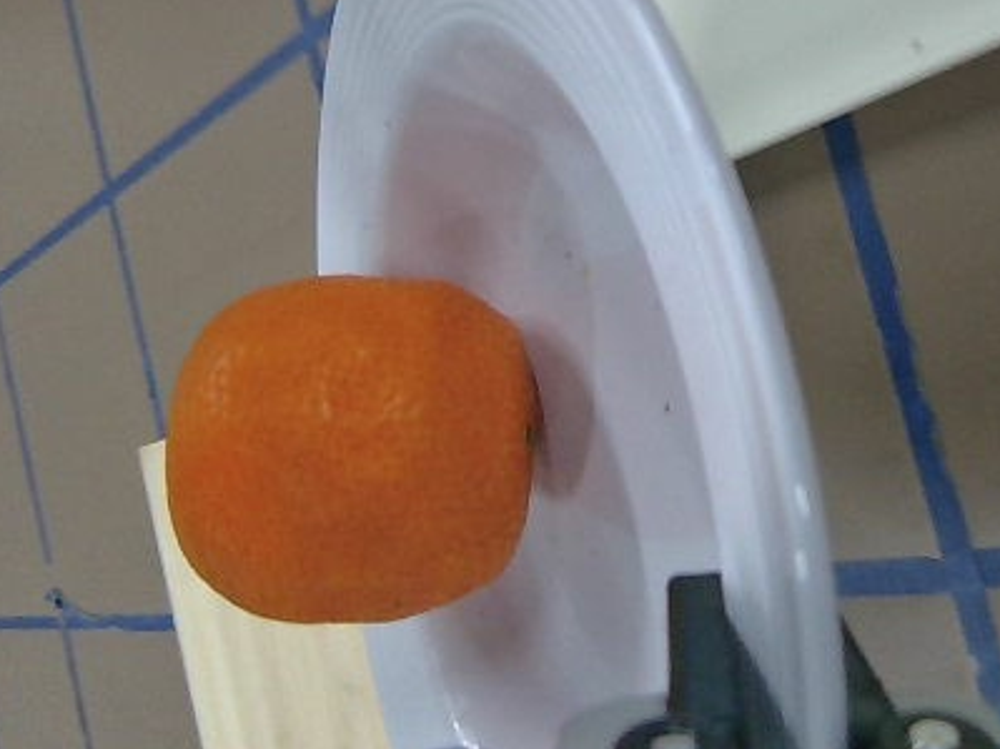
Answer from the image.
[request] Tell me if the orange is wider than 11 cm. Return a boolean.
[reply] False
